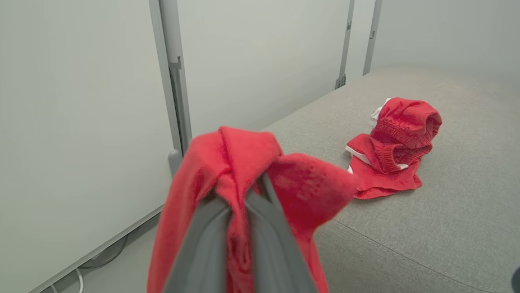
How far does the cloth at (x=388, y=151) extend at its longest? Roughly is fine. Don't use digits. -> Seventeen centimetres.
I'd like the distance from the camera to the cloth at (x=388, y=151). Roughly is fine. Don't use digits. -> Forty-three centimetres.
